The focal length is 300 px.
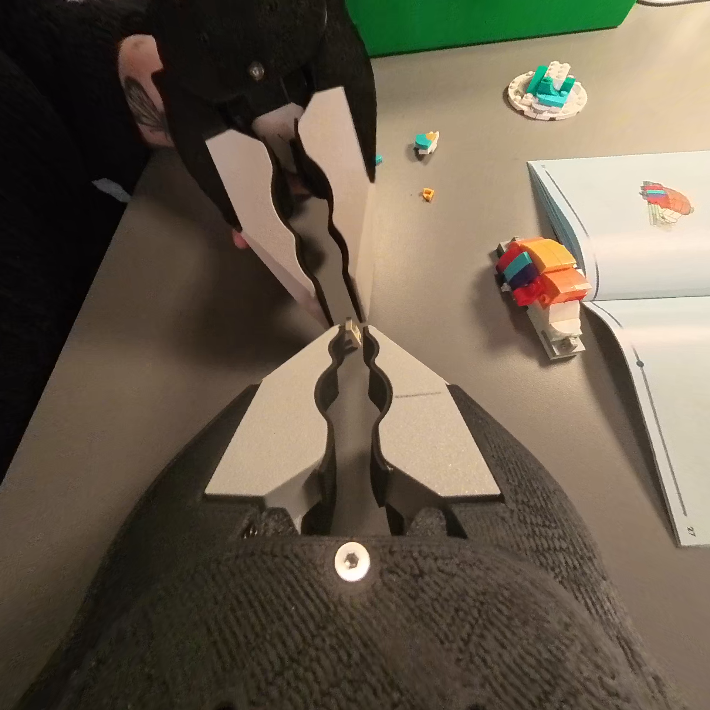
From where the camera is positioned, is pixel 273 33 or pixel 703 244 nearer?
pixel 273 33

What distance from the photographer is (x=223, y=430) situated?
0.080 m

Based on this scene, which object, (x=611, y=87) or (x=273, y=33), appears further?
(x=611, y=87)

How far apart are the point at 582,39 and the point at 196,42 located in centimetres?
38.1

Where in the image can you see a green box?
(480, 23)

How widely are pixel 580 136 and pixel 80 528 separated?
41.1 cm

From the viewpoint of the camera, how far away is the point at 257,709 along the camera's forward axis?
1.45 inches

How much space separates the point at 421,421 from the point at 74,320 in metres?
0.224

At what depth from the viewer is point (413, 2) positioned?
0.261m

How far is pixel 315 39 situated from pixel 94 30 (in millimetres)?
167

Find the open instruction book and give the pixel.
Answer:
(634, 238)

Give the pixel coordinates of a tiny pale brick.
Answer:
(351, 333)

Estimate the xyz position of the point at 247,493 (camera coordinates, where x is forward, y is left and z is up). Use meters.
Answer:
(0.065, 0.023, -0.030)

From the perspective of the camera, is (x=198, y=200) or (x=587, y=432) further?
(x=198, y=200)

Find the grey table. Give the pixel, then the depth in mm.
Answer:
[544,422], 151 mm

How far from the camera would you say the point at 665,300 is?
6.77 inches

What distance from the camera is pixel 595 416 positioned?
0.151 meters

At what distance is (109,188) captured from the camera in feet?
0.731

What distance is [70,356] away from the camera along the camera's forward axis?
176mm

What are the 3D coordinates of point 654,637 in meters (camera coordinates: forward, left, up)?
(0.116, -0.117, -0.110)

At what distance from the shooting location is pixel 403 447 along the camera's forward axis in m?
0.075
